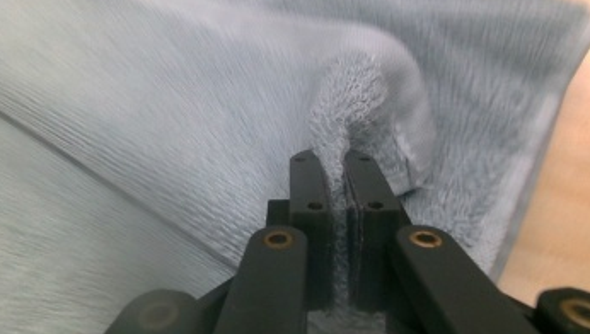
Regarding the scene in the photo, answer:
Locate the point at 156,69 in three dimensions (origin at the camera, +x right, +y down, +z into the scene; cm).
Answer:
(-6.0, -4.3, 16.0)

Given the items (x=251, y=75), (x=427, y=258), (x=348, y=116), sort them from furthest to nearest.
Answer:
(x=251, y=75)
(x=348, y=116)
(x=427, y=258)

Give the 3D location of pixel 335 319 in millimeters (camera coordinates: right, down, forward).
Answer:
(9, 35, 85)

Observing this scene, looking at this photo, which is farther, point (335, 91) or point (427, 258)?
point (335, 91)

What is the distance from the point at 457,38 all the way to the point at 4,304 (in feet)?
0.58

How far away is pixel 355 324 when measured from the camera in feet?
0.28

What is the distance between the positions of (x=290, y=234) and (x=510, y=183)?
0.07 meters

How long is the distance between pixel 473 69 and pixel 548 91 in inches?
0.92

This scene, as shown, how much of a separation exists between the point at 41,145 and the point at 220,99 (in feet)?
0.26

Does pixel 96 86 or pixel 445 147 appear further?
pixel 96 86

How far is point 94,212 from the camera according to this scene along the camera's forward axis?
130 mm

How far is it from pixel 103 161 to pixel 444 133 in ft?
0.40

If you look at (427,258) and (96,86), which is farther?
(96,86)

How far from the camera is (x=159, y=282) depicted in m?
0.11

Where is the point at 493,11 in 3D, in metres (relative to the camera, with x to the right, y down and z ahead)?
(0.072, -0.056, 0.131)

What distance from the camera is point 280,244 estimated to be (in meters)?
0.07

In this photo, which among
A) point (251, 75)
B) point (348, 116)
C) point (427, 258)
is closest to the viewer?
point (427, 258)

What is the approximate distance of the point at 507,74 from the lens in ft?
0.40

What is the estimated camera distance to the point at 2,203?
143 mm

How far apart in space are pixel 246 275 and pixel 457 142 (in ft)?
0.27

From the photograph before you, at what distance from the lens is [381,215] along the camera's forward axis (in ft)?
0.25

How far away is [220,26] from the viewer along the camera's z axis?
0.16 meters

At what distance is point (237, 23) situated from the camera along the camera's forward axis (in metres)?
0.16
